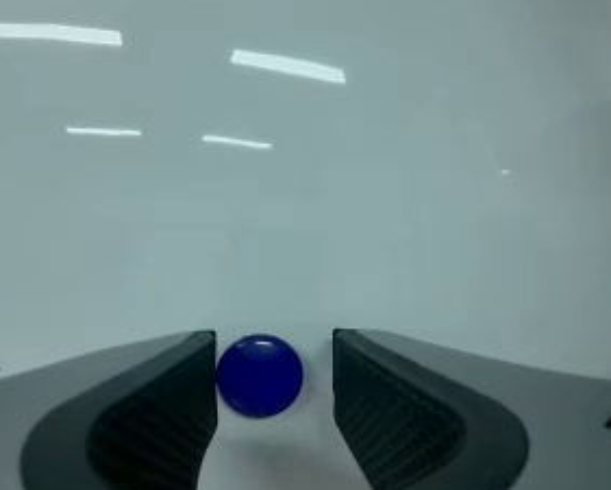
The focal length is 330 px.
When you look at this photo, can you tell me which of the two, the point at (572, 5) or the point at (364, 51), is positioned farther away from the camera that took it? Reply in plain English.

The point at (572, 5) is further away.

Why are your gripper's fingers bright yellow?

They aren't yellow; they're dark grey or black.

Estimate how far the big whiteboard near (253, 51) lies from the point at (135, 125) in the physical scene. Reply in plain English.

Straight line: 5.4 cm.

What's the distance from my viewpoint to the big whiteboard near (253, 51)? Reply in plain English.

Depth: 11.2 cm.

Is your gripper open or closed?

Your gripper is open, with a gap between its fingers.

What's the camera's distance to the point at (490, 188)? Reply in plain English.

The point at (490, 188) sits about 12.8 cm away.

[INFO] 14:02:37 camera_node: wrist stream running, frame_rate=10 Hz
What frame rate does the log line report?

The log line reports a frame rate of 10 Hz.

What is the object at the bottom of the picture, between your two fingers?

It is a small, round, shiny object that looks like a magnet or button.

